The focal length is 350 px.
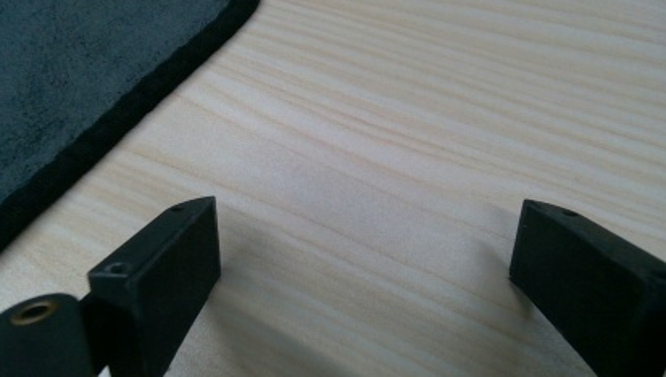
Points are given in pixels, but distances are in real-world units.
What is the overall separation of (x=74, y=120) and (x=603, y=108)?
0.634ft

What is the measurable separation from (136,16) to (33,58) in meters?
0.043

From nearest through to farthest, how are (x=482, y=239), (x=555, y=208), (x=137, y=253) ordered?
(x=137, y=253) < (x=555, y=208) < (x=482, y=239)

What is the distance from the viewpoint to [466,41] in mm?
147

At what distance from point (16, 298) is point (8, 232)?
0.85 inches

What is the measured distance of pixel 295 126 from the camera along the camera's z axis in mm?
125

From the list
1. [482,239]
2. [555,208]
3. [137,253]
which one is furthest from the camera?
[482,239]

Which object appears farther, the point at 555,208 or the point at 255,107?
the point at 255,107

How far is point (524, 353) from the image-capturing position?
0.296 ft

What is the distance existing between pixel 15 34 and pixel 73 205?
93 millimetres

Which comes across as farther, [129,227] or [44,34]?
[44,34]

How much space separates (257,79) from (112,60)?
60mm

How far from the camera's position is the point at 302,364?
0.290 feet

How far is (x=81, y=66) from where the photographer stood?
0.136 metres

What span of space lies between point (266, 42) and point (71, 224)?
9.8 centimetres

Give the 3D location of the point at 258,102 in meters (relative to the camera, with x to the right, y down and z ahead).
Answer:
(-0.028, -0.032, 0.130)

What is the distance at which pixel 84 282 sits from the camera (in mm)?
97

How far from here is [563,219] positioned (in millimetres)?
75

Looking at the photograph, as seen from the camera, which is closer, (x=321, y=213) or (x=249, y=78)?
(x=321, y=213)

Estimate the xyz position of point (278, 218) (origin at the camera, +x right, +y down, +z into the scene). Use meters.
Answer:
(-0.017, 0.009, 0.108)

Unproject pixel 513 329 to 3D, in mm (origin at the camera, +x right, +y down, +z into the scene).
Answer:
(48, 38, 93)

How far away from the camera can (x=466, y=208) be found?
0.110 m

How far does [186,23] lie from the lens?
0.150 meters
